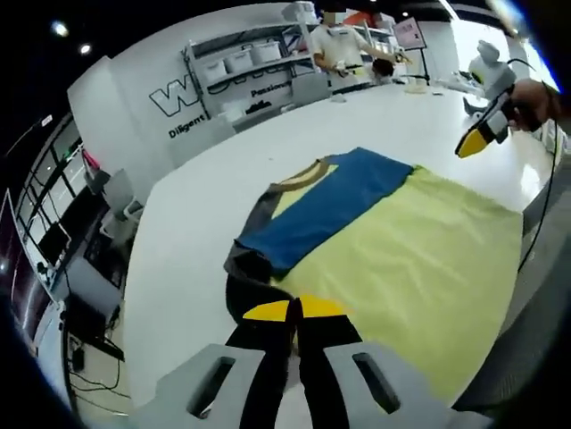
> Can you tell how far the spot at pixel [346, 281] is from the camera in m? Roughly is fine. Leave out the unit.
0.19
> Distance from camera to the spot at pixel [159, 132]: does it exceed 1.1 m?
Yep
> Can you tell how far the spot at pixel [341, 155] is from the camera in m? Roughly is fine. Leave out the unit.
0.40
